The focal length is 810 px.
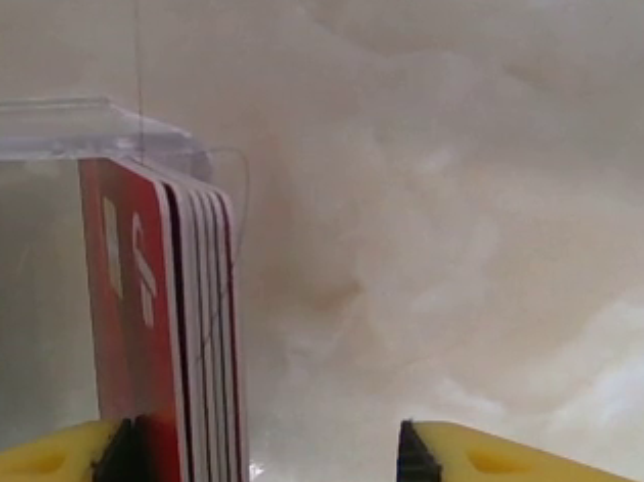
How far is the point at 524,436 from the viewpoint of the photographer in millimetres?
160

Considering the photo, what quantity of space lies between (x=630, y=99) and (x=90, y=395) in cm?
11.4

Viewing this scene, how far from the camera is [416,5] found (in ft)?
0.464

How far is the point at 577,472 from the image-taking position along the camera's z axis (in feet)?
0.261

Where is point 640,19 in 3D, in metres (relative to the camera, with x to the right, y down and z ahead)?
(0.057, -0.040, 0.144)

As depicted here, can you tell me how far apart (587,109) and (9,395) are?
0.395 feet

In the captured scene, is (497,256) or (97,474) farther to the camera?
(497,256)

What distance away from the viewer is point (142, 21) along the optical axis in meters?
0.139

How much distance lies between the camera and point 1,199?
0.476ft

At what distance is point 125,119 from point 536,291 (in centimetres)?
8.2

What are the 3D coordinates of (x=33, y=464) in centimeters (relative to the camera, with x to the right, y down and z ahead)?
(-2.8, 2.2, 7.9)

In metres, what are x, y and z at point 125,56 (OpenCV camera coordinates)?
(-0.035, -0.033, 0.141)

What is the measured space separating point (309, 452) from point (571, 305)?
57 millimetres

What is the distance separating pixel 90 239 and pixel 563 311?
0.087 meters

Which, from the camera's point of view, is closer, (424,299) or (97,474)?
(97,474)

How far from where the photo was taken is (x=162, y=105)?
0.143 m

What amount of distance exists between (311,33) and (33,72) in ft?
0.167

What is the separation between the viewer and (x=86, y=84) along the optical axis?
141 millimetres

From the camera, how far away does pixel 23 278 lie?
5.85 inches

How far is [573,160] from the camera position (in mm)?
149

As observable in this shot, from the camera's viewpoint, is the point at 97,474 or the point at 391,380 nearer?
the point at 97,474
